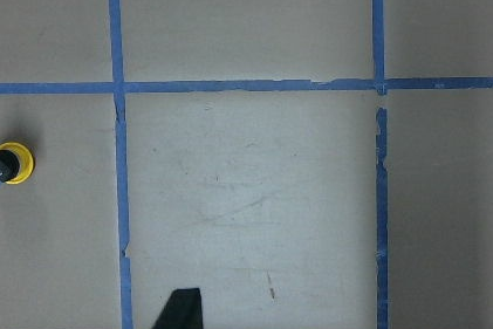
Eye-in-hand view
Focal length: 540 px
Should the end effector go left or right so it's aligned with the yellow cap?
left

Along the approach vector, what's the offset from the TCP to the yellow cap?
about 13.0 in

